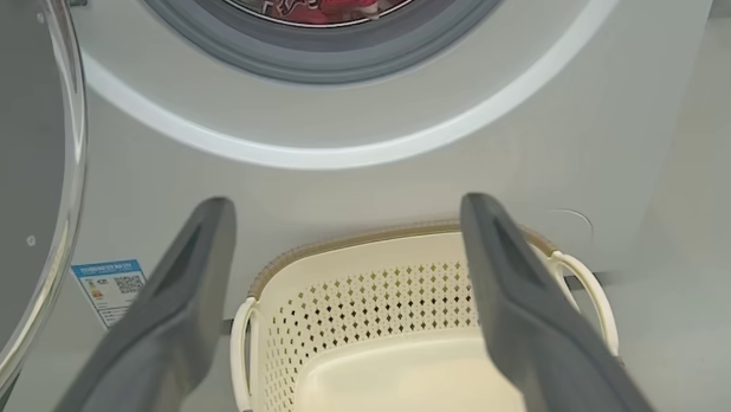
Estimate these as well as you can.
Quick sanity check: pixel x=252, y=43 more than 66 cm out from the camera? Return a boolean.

false

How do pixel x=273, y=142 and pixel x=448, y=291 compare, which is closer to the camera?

Pixel x=273, y=142 is closer to the camera.

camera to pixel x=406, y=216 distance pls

Close to 54.0 cm.

